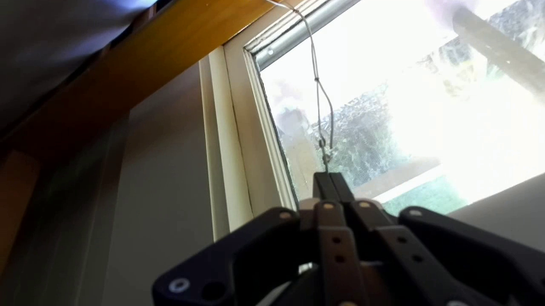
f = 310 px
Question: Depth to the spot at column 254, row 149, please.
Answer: Looks like 40.7 centimeters.

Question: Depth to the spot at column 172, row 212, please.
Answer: Looks like 33.0 centimeters.

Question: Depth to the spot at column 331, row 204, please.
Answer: Looks like 12.9 centimeters.

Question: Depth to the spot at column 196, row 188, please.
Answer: Looks like 33.3 centimeters.

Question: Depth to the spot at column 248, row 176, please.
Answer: Looks like 39.0 centimeters.

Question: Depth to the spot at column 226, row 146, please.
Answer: Looks like 39.2 centimeters.

